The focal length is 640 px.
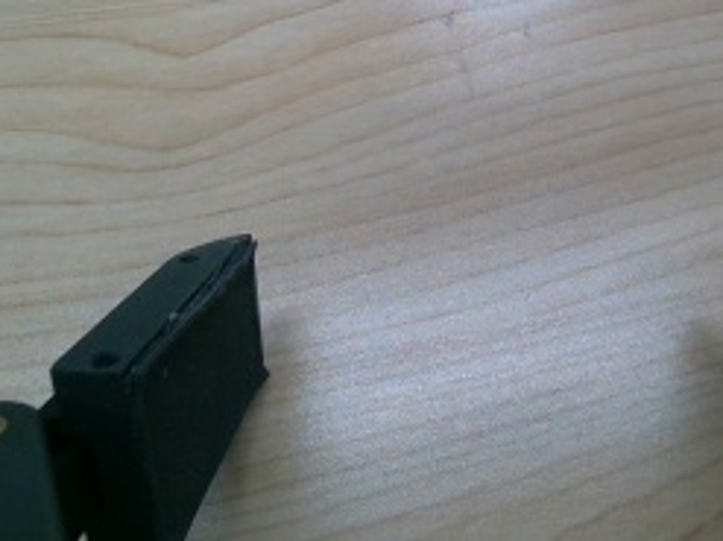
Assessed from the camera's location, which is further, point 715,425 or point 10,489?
point 715,425

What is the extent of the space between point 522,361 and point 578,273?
0.019 m

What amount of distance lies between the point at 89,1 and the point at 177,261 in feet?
0.305

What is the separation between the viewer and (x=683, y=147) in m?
0.116

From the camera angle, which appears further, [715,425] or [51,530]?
[715,425]

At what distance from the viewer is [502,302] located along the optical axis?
107 millimetres

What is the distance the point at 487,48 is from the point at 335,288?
0.063m

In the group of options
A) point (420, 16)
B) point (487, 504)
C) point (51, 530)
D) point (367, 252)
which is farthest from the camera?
point (420, 16)

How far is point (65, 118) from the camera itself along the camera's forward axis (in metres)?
0.134

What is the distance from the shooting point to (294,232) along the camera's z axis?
4.61 inches

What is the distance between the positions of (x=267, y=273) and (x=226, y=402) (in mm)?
34

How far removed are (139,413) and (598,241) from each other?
7.9 cm

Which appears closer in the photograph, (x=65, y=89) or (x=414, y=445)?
(x=414, y=445)

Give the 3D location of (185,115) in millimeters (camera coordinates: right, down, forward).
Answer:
(-35, -31, 132)

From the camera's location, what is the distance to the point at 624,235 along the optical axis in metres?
0.109

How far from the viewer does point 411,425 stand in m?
0.100

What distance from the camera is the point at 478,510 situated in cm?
9.3

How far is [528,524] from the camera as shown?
92 millimetres

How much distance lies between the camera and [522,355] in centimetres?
10.2

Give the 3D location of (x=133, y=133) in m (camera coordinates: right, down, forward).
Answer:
(-0.044, -0.027, 0.131)

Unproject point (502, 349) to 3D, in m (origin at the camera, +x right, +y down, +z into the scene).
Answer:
(0.023, 0.013, 0.103)

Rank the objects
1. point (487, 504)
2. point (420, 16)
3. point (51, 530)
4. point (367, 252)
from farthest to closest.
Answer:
point (420, 16) → point (367, 252) → point (487, 504) → point (51, 530)
